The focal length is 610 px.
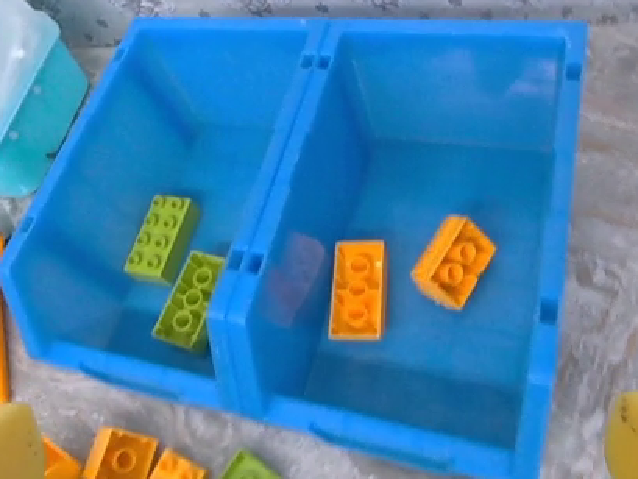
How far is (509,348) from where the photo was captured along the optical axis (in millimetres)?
370

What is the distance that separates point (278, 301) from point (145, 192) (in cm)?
17.8

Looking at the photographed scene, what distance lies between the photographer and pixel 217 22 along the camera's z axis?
40.5 cm

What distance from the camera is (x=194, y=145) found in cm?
50.2

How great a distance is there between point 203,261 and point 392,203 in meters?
0.139

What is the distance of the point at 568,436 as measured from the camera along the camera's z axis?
344 millimetres

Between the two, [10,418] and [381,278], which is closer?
[10,418]

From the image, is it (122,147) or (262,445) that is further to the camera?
(122,147)

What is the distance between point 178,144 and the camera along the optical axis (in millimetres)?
488

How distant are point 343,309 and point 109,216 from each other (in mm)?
177

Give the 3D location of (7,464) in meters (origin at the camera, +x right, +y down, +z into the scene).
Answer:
(-0.044, 0.031, 0.087)

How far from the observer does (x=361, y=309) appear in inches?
15.18

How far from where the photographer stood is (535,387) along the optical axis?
255 mm

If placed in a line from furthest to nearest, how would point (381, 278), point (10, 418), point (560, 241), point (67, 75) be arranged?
point (67, 75) → point (381, 278) → point (560, 241) → point (10, 418)

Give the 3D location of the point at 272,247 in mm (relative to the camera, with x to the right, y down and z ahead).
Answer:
(-24, 4, 318)

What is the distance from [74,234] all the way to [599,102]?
14.88 inches

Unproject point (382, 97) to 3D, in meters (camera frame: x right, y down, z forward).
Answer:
(0.044, -0.098, 0.414)

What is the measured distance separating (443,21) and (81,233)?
0.883 feet

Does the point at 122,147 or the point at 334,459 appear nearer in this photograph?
the point at 334,459

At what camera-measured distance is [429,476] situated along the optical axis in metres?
0.353

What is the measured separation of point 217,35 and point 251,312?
0.677 ft

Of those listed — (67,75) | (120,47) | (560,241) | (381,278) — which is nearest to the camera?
(560,241)

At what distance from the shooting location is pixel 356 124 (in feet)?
1.383
